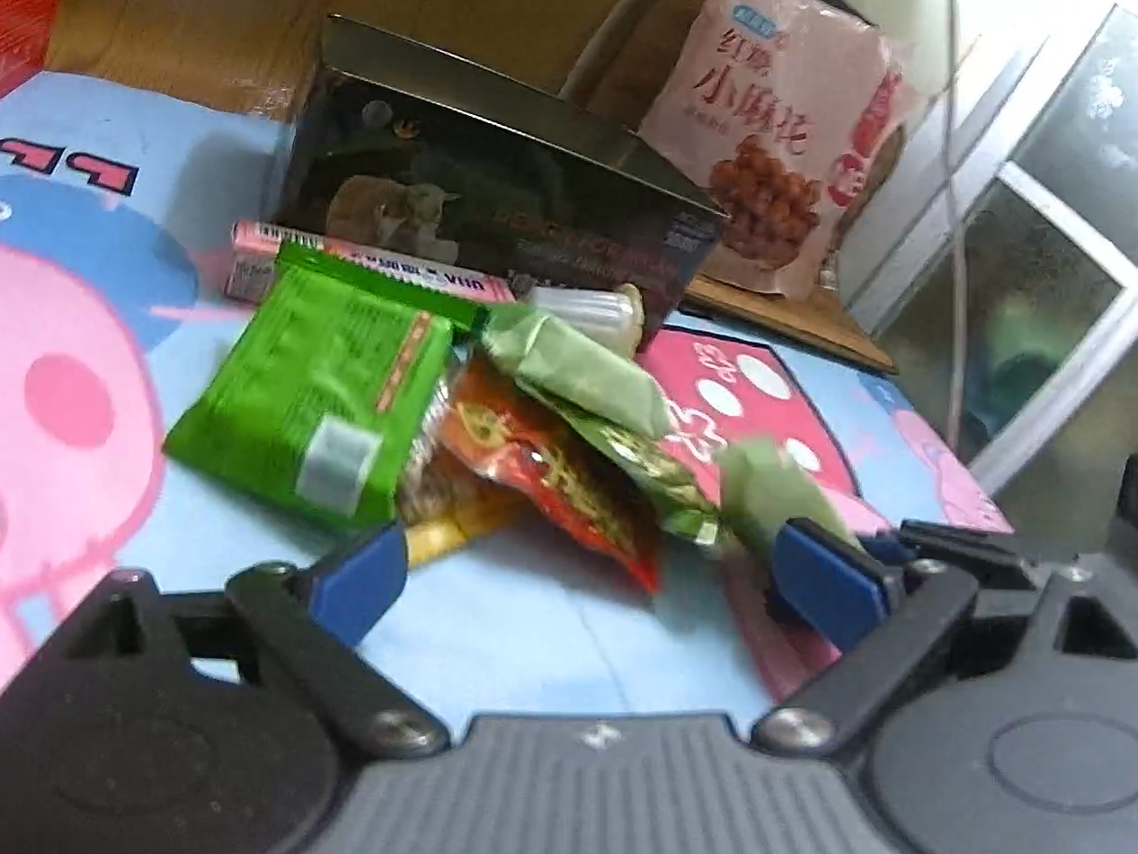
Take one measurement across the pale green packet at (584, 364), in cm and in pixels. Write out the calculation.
Physical size ≈ 2.3 cm
Opposite edges: (566, 401), (596, 342)
Apparent size = √((596 − 566)² + (401 − 342)²) = 66 px
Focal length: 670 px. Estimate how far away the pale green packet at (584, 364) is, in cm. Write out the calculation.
Distance = focal length × physical size ÷ apparent size = 670 × 2.3 ÷ 66 = 23.3 cm
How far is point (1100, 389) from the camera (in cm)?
49.8
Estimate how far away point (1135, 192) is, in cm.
50.3
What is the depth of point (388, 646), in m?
0.154
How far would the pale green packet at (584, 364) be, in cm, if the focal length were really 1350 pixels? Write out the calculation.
Distance = focal length × physical size ÷ apparent size = 1350 × 2.3 ÷ 66 = 47.0 cm
